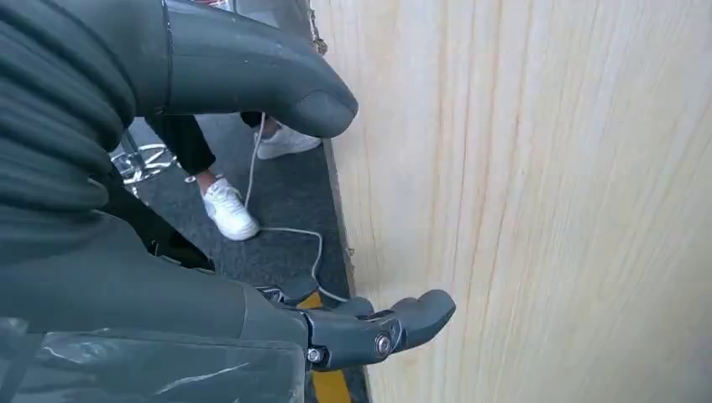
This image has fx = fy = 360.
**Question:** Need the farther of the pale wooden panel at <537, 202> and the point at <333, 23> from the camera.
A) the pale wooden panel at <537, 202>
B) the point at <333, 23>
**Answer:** A)

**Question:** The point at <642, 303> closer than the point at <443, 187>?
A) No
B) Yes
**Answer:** A)

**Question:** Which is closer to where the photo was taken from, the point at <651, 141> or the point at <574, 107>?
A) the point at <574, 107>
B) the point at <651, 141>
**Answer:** A)

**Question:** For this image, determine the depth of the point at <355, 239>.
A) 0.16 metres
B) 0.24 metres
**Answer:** A)

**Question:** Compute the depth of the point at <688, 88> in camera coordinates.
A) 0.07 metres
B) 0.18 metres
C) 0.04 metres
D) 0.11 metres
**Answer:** B)

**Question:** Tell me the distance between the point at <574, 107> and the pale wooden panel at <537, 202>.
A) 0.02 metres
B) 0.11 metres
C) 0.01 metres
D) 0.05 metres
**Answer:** D)

